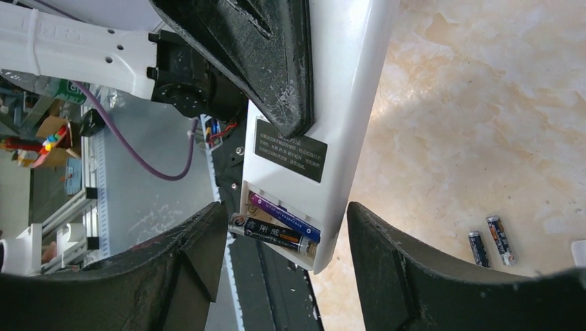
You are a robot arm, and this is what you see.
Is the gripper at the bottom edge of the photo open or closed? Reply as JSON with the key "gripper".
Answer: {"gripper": "open"}
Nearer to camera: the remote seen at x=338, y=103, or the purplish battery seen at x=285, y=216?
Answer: The remote.
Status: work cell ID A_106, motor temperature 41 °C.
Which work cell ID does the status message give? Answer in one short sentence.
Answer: The work cell ID is A_106.
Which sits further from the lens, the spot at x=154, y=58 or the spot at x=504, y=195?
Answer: The spot at x=154, y=58.
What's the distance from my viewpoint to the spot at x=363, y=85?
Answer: Around 0.100m.
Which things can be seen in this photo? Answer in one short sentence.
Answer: A white remote with batteries in it, two loose batteries, a marbled tabletop, black gripper fingers and a white robot arm are in view.
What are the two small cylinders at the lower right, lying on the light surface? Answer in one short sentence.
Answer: They are two dark batteries.
